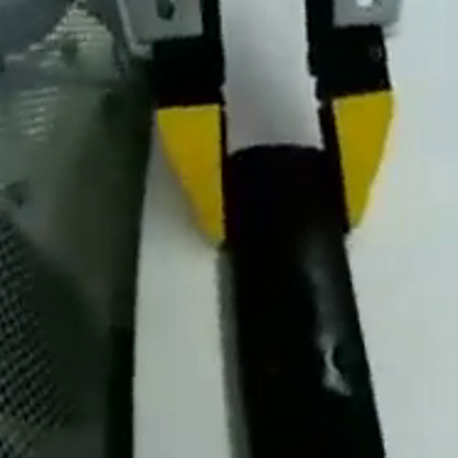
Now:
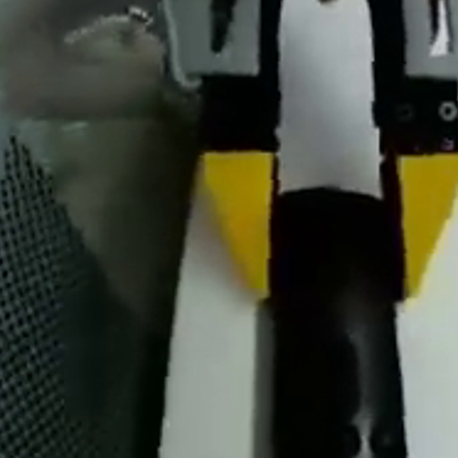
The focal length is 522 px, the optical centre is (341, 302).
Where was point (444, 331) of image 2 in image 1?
[397, 273]
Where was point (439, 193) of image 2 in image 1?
[373, 129]
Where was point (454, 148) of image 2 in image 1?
[383, 87]
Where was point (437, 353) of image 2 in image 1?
[393, 289]
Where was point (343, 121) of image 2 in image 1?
[288, 88]
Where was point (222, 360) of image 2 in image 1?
[186, 311]
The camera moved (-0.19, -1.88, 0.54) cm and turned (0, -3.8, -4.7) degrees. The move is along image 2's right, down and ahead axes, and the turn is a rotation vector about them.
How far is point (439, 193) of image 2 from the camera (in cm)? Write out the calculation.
Match in image 1: (373, 129)
Lens distortion: too large to triangulate
Depth ≈ 14.5 cm
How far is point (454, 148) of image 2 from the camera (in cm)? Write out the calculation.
Match in image 1: (383, 87)
Lens distortion: too large to triangulate
Depth ≈ 14.0 cm
